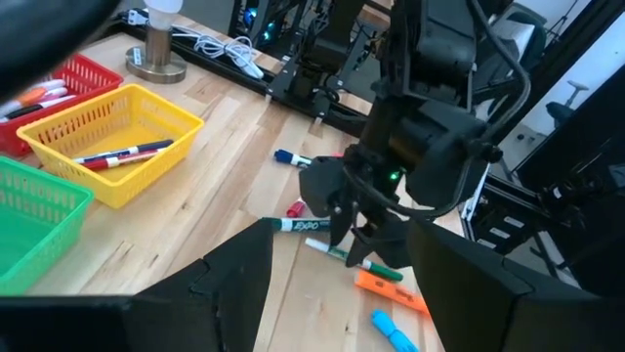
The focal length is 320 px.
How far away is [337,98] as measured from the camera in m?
0.667

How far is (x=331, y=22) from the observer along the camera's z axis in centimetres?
51.2

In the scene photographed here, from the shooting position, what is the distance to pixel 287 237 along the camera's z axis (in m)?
0.402

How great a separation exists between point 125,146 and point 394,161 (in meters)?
0.336

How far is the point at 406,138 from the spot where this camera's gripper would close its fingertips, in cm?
16.9

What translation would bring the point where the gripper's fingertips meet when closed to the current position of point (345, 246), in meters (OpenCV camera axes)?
(0.031, 0.071, 0.314)

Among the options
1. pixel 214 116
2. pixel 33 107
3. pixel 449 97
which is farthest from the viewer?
pixel 214 116

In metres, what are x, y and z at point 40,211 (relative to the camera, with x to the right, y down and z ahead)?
(-0.258, 0.031, 0.294)

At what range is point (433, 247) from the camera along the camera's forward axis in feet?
0.291

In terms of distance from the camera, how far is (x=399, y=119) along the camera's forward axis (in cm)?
27.7

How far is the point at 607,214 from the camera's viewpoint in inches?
77.13

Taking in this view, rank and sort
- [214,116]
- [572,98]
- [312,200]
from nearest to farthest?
[312,200], [214,116], [572,98]

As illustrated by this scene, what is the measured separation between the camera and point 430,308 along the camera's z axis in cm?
9.2

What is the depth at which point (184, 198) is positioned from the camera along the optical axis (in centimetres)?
38.4

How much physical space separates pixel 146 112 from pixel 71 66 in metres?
0.120

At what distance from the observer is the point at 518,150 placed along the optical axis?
3.332 meters

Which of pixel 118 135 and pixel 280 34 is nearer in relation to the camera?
pixel 118 135

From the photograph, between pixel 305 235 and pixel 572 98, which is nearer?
pixel 305 235

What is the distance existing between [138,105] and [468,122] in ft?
1.313

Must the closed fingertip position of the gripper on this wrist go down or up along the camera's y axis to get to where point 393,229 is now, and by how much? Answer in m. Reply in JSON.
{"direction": "down", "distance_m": 0.031}

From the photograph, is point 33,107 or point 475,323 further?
point 33,107

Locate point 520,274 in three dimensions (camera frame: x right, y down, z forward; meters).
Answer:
(0.044, 0.020, 0.067)

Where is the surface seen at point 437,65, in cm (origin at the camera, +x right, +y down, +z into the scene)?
(10.5, -9.8, 26.9)

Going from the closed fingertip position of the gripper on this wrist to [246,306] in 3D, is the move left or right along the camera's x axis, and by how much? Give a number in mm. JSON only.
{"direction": "left", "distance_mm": 27}

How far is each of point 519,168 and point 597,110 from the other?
0.699m

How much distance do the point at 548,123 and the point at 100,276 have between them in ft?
13.928

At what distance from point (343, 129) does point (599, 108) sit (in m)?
2.673
